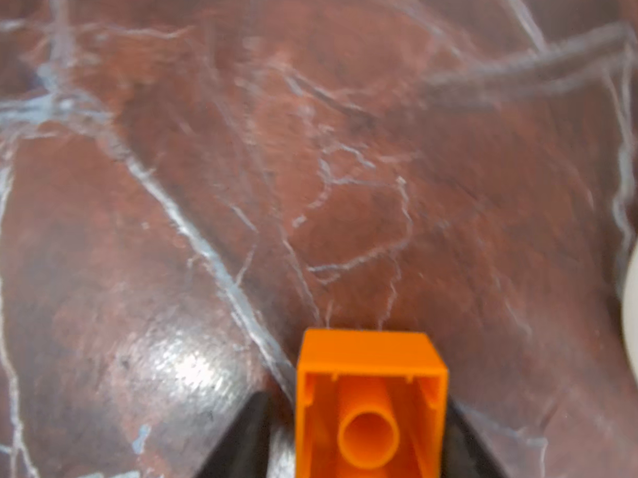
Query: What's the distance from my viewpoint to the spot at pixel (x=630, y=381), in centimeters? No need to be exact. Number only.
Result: 10
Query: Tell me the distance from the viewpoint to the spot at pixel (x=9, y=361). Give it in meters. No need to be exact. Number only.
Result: 0.11
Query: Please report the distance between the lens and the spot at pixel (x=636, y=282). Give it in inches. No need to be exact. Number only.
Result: 3
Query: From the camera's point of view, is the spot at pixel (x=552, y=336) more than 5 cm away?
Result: yep
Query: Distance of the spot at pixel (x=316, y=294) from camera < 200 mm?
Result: yep
